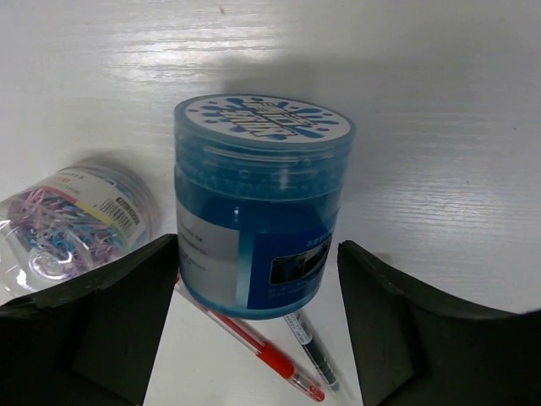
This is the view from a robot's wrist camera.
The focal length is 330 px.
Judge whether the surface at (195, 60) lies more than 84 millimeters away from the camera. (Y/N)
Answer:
Y
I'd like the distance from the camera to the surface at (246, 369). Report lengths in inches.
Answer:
9.7 inches from the camera.
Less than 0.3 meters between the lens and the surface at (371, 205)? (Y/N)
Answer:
Y
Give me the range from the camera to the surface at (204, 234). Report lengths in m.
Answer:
Roughly 0.115 meters.
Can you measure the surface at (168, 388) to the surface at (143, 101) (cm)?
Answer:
Somewhere around 23.1 centimeters.
